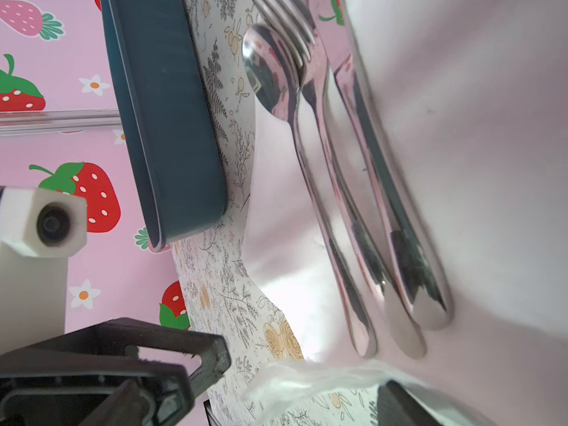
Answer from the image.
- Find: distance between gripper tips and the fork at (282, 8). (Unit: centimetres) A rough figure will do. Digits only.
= 16
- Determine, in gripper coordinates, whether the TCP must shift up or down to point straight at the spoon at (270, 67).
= up
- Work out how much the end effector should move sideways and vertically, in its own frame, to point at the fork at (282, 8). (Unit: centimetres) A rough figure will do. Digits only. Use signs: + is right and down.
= 1, -12
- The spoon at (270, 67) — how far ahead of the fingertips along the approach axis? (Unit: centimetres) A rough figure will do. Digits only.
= 10
